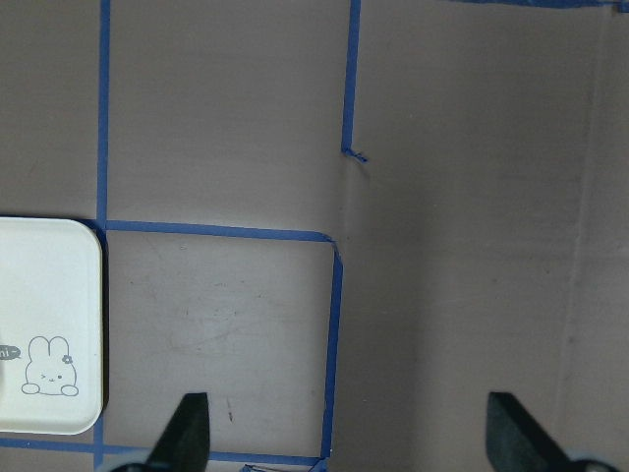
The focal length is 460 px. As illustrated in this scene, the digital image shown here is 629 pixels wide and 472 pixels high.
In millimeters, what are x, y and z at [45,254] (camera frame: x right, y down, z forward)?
(-274, 16, 461)

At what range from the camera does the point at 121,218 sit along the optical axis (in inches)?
18.07

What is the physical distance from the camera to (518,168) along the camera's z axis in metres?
0.45

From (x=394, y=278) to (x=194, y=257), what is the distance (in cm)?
20.5

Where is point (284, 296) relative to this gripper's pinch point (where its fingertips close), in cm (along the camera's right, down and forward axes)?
(-4.6, 0.2, 30.6)

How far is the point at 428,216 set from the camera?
45.8 centimetres

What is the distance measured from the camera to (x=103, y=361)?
0.47 metres

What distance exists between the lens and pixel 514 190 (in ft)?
1.50

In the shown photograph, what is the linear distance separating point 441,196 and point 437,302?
108 mm

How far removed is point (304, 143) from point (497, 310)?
10.25 inches

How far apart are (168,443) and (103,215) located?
1.292 feet

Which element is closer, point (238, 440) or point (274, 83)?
point (274, 83)

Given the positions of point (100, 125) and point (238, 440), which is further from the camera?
point (238, 440)

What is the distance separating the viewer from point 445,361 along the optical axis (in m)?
0.47

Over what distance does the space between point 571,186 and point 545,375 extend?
0.644 feet

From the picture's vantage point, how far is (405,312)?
0.47m

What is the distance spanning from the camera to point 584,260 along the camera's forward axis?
463mm

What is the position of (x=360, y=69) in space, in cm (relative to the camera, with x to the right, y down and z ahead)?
(4.2, -16.4, 44.5)

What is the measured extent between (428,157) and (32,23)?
1.337 feet

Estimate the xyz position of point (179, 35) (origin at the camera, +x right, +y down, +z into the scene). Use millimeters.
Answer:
(-133, -196, 442)

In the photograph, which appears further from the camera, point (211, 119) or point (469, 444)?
point (469, 444)

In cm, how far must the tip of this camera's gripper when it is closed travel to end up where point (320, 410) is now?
34.1

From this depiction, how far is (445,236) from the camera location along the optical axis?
0.46 meters

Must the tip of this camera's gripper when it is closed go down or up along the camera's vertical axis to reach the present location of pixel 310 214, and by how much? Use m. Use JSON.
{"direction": "up", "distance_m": 0.081}

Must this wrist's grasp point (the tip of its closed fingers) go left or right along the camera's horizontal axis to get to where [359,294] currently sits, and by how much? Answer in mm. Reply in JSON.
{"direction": "right", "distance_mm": 31}
